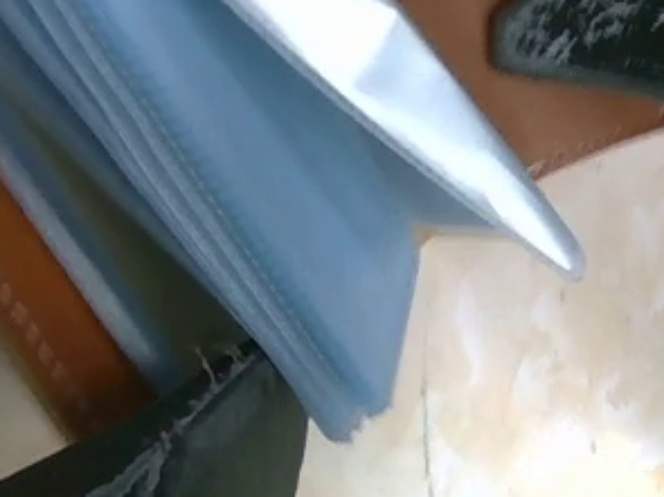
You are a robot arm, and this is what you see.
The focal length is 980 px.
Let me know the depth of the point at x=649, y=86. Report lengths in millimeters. 179 millimeters
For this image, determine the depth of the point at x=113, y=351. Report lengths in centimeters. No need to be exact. 14 centimeters
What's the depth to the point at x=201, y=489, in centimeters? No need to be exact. 10 centimeters
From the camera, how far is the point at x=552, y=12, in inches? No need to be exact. 7 inches
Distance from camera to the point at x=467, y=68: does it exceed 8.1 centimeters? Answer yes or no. yes
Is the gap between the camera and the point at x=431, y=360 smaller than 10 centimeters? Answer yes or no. no
